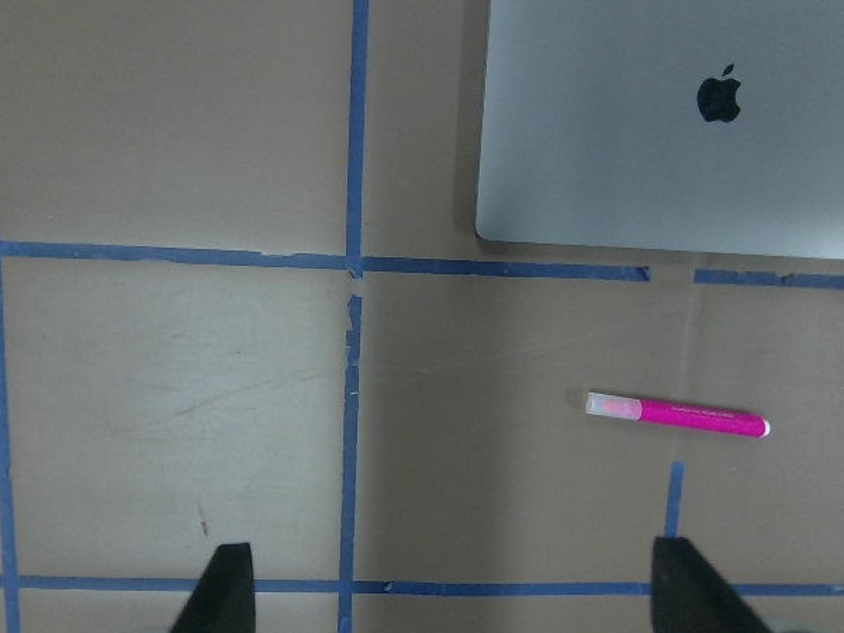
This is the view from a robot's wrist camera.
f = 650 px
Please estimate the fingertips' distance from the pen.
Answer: approx. 35.5 cm
